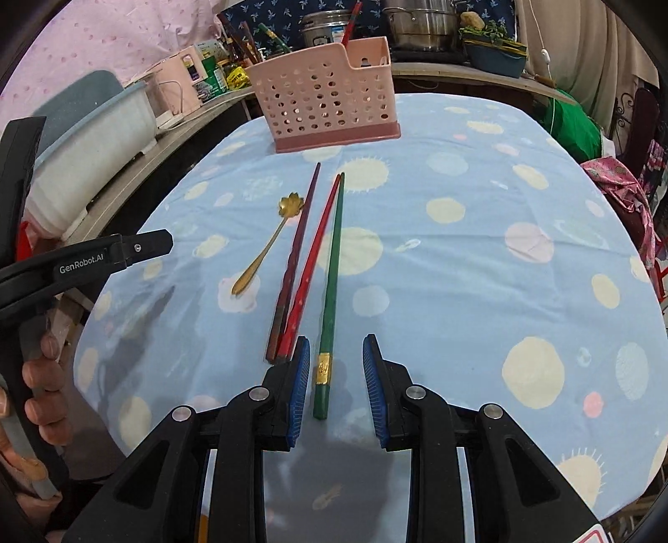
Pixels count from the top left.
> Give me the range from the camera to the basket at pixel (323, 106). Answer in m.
0.281
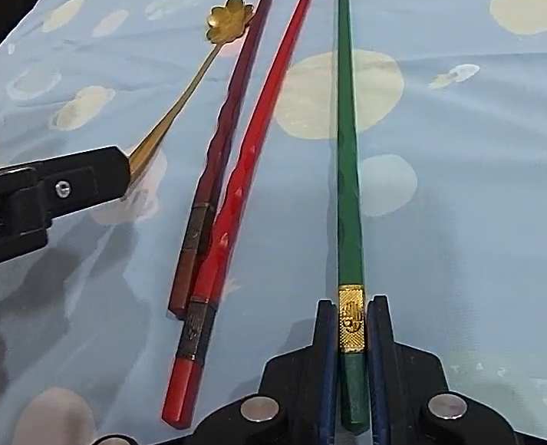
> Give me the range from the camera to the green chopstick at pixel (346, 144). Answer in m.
0.160
